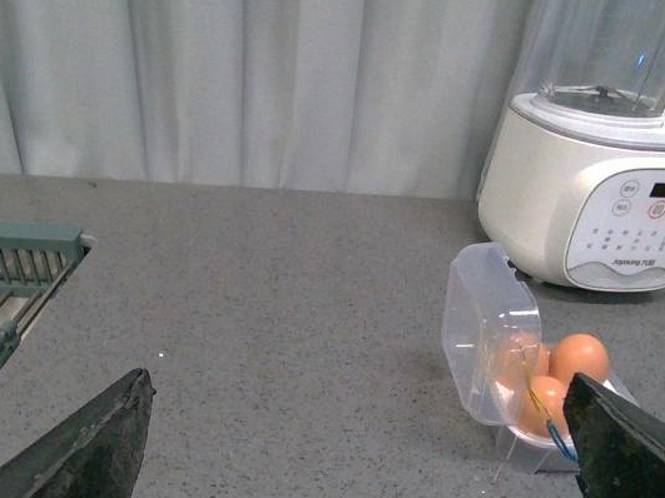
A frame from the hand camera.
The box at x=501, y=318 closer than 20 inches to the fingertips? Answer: Yes
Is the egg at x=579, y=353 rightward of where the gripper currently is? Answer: Yes
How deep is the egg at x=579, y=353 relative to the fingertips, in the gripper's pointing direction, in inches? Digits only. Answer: 8.6
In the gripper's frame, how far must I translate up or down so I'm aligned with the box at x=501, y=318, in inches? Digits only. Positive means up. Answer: -3.7
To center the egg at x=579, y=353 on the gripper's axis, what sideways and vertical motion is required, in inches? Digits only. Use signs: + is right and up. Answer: 7.5, -6.1
